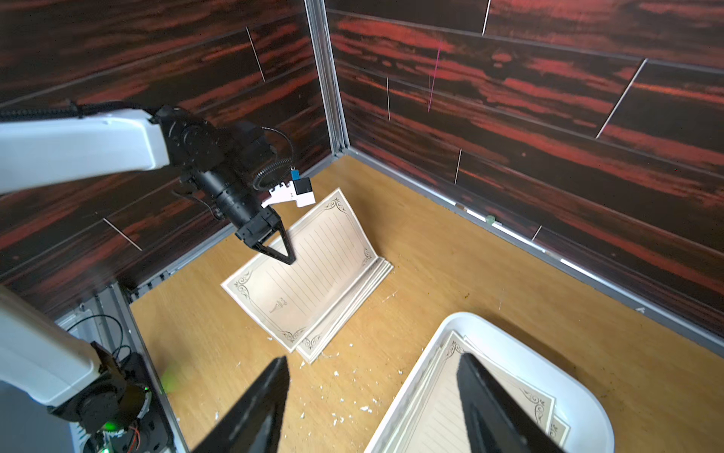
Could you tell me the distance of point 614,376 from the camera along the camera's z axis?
0.43 m

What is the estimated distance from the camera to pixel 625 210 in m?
0.44

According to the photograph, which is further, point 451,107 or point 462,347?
point 451,107

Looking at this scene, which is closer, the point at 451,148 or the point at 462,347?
the point at 462,347

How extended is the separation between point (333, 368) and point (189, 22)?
2.275 feet

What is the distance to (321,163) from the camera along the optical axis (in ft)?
2.96

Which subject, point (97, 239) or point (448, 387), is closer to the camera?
point (448, 387)

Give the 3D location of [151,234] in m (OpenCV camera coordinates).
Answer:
(-0.541, 0.023, 0.633)

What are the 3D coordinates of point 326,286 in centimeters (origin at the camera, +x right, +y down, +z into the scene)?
(-8.3, 12.1, 52.8)

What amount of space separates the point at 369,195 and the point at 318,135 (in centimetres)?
30.3

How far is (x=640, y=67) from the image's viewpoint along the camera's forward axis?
1.105 ft

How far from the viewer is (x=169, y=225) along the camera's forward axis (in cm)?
65.6

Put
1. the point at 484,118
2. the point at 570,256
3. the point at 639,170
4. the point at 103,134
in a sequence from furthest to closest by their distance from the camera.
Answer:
1. the point at 570,256
2. the point at 484,118
3. the point at 639,170
4. the point at 103,134

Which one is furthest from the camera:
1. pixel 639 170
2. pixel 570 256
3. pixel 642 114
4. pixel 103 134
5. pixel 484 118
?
pixel 570 256

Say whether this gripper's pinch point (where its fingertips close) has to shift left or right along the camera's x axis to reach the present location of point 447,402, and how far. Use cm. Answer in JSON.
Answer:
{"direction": "right", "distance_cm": 13.3}

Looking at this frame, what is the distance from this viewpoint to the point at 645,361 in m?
0.44

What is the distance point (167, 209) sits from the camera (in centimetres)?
63.5

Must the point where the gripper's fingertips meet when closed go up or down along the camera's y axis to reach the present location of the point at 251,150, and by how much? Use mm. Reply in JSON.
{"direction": "up", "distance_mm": 163}

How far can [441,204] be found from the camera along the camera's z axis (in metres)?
0.71

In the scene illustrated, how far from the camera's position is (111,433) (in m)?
0.42

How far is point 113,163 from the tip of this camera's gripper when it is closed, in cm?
35.4

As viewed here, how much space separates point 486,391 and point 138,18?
27.64 inches

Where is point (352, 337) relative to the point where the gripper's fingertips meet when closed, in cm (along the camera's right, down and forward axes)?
(-2.8, 15.9, 40.9)

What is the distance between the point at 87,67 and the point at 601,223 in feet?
3.16

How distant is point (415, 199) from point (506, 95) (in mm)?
324

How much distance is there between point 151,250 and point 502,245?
88.2cm

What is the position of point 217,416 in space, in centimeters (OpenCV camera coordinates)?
(-26.1, 31.1, 44.1)
